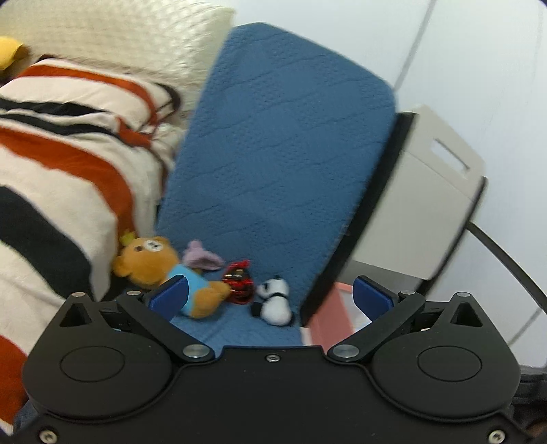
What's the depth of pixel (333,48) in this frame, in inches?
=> Maybe 40 inches.
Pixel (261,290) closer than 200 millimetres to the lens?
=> No.
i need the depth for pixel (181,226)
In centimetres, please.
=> Approximately 51 centimetres.
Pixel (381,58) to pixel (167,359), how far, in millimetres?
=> My estimate is 1422 millimetres.
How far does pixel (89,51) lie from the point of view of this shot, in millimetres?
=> Looks like 674 millimetres.
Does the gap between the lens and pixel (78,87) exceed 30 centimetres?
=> Yes.
